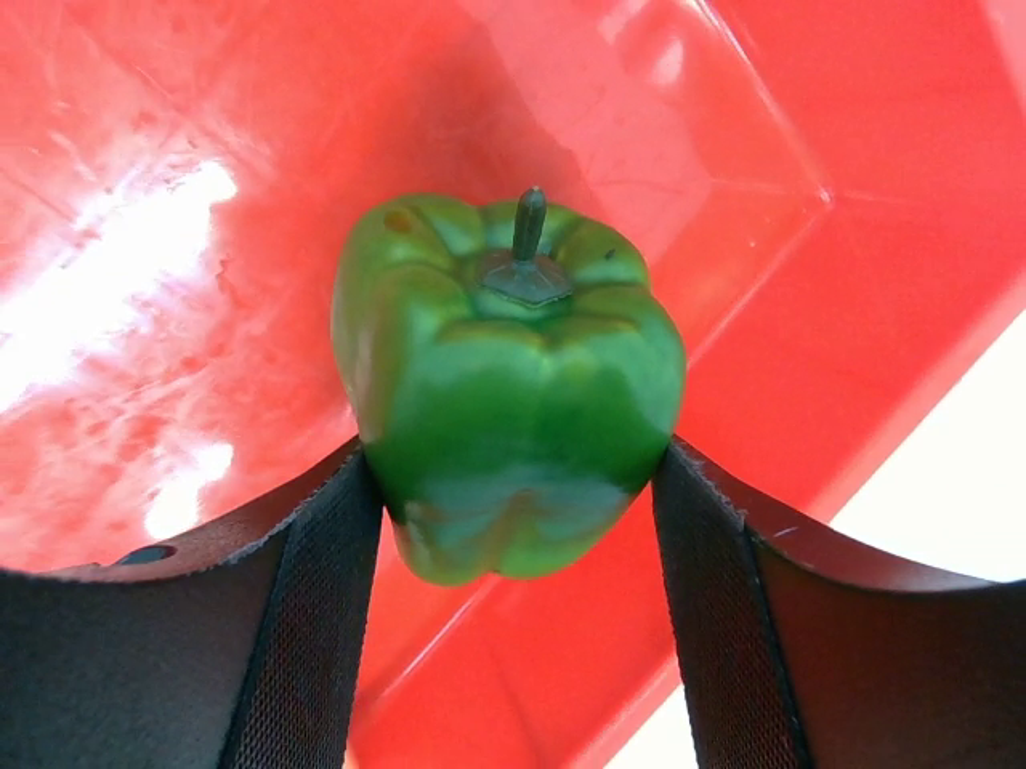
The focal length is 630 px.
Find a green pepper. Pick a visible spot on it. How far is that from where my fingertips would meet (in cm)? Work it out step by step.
Where the fingertips would meet: at (512, 441), depth ≈ 14.9 cm
Green pepper: at (512, 401), depth ≈ 11.5 cm
Ahead = object depth − fingertip depth = 11.5 − 14.9 = -3.4 cm
Right of the fingertips ≈ 0.0 cm
Down from the fingertips ≈ -1.1 cm
Straight-line distance = √(ahead² + right² + down²) = √((-3.4)² + 0.0² + (-1.1)²) = 3.6 cm
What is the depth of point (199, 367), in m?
0.177
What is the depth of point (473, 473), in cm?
11.7
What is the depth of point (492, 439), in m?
0.118
